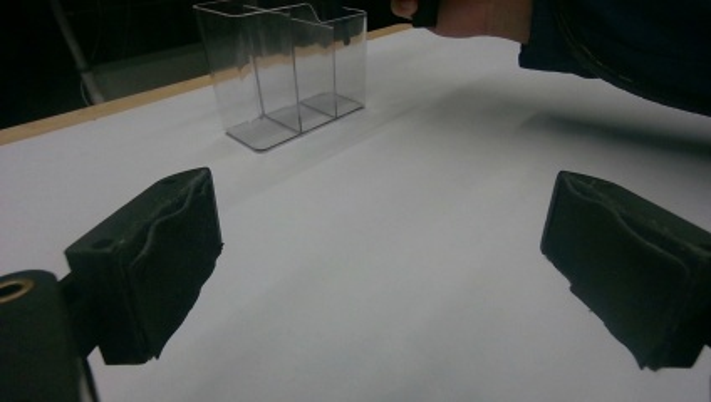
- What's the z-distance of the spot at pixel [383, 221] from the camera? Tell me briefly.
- From where the picture was taken, the spot at pixel [383, 221] is about 22.5 cm away.
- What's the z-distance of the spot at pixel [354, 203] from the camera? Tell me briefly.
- From where the picture was taken, the spot at pixel [354, 203] is about 24.1 cm away.
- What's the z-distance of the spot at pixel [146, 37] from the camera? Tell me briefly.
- From where the picture was taken, the spot at pixel [146, 37] is about 159.8 cm away.
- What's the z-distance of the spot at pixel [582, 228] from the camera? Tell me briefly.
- From where the picture was taken, the spot at pixel [582, 228] is about 7.9 cm away.
